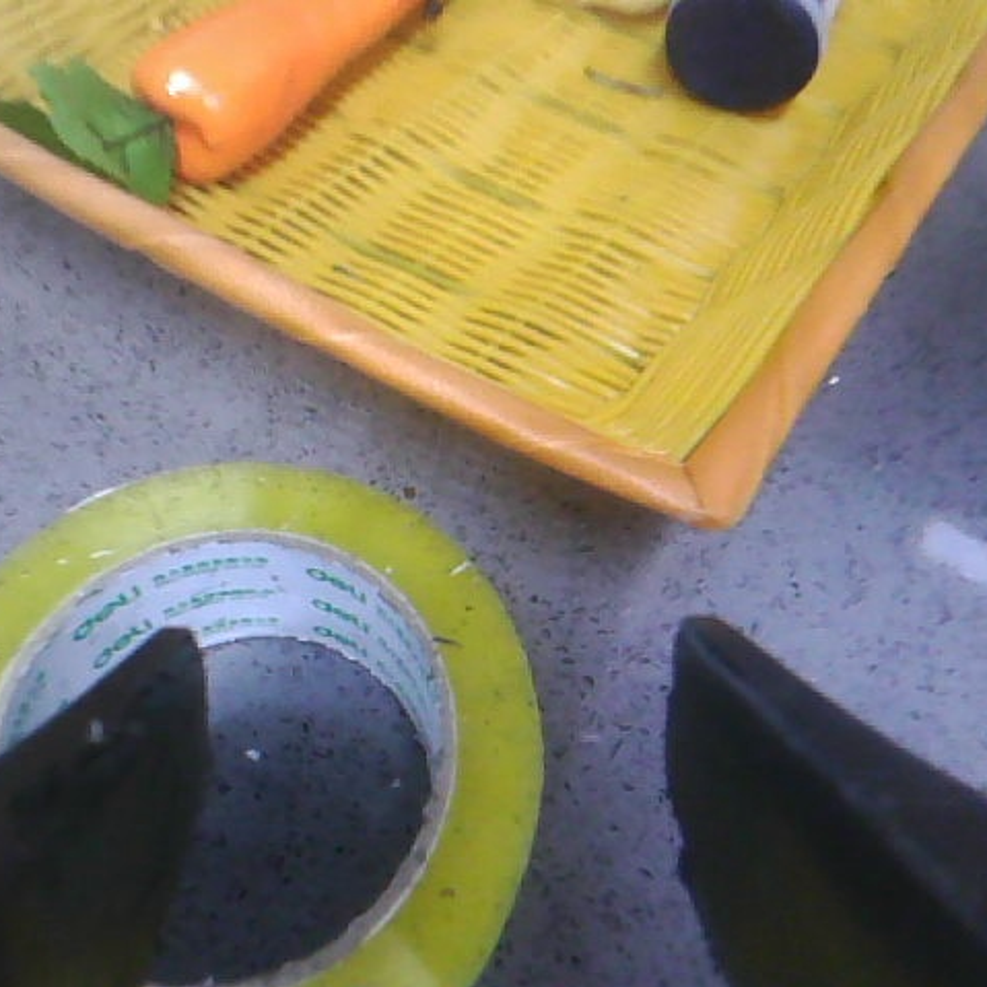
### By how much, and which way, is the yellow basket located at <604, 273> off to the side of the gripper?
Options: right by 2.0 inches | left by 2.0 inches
right by 2.0 inches

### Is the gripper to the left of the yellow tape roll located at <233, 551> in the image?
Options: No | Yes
No

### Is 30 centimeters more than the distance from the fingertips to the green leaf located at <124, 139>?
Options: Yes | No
Yes

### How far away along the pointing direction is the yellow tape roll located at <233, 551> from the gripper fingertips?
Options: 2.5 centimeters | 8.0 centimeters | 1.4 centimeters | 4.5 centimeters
8.0 centimeters

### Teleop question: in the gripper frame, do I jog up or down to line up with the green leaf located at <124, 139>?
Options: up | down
up

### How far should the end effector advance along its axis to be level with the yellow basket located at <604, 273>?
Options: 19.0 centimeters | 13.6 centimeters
19.0 centimeters

